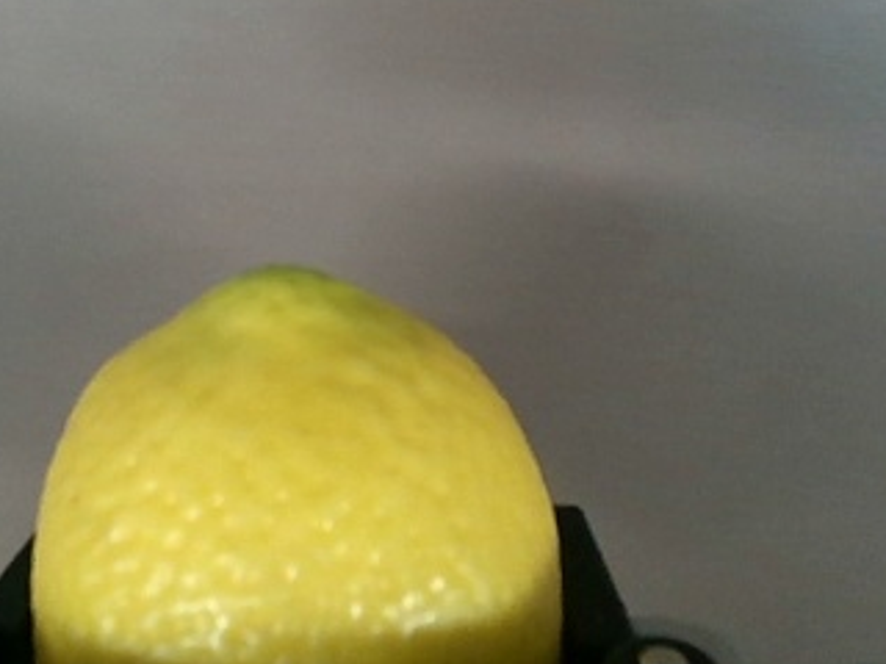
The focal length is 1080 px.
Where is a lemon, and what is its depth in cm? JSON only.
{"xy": [297, 535], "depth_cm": 10.5}
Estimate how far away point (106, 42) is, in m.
0.25
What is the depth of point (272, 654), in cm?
10.2
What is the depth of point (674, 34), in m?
0.25
